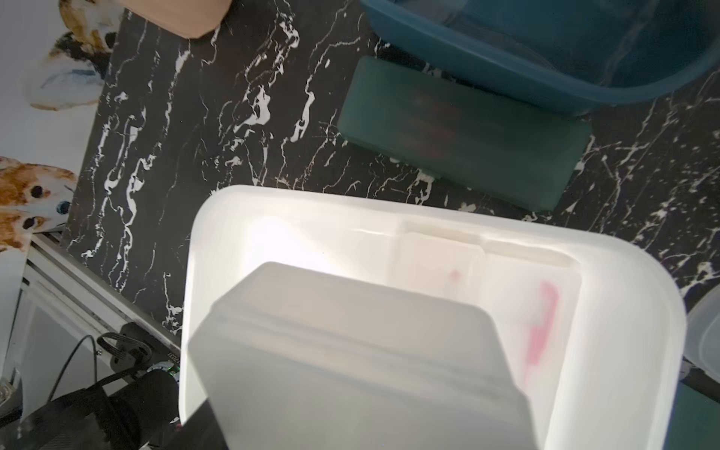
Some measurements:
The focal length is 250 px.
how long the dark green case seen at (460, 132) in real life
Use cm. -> 19.2
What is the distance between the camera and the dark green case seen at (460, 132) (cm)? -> 21.2
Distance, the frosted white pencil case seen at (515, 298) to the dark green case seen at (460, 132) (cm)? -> 13.7
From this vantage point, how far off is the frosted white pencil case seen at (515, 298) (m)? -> 0.211
